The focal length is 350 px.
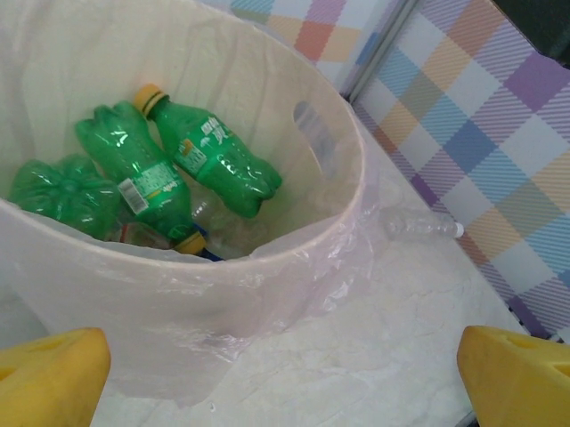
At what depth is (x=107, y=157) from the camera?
0.315 metres

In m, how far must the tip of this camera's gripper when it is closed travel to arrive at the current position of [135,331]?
0.085

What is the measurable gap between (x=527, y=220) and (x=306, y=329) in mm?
527

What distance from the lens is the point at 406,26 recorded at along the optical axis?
833 millimetres

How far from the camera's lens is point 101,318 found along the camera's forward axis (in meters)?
0.148

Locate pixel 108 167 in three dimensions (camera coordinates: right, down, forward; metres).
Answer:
(-0.157, -0.043, 0.317)

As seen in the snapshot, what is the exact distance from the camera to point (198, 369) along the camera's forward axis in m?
0.163

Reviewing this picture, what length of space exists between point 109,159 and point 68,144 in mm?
47

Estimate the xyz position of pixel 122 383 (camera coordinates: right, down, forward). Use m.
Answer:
(-0.078, 0.084, 0.172)

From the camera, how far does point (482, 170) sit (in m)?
0.753

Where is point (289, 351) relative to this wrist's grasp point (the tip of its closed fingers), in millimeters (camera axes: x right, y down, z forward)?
(12, 145, 364)

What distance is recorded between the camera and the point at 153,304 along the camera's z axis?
0.145m

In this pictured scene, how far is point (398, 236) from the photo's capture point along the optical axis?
2.230 feet

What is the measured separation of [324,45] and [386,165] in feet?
1.036

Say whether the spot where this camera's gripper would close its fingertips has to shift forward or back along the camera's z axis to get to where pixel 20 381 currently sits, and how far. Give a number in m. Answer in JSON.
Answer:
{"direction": "back", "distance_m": 0.029}

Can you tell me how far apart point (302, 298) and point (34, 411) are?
0.125m

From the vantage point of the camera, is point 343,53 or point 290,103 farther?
point 343,53

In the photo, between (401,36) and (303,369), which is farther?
(401,36)

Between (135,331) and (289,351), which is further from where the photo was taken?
(289,351)

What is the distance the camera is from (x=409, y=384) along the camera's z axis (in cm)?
49.2

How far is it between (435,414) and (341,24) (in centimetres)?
77.6

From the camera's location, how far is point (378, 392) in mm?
468

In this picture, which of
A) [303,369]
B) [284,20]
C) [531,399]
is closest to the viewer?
[531,399]

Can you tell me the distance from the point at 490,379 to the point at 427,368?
51.1cm

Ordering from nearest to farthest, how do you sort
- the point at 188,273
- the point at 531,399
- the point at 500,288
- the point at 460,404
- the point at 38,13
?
the point at 531,399, the point at 188,273, the point at 38,13, the point at 460,404, the point at 500,288

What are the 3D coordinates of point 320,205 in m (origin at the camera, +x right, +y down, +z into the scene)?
(0.033, -0.008, 0.286)

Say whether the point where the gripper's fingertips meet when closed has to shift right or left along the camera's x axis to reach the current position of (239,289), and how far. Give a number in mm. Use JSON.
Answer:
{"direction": "left", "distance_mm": 19}
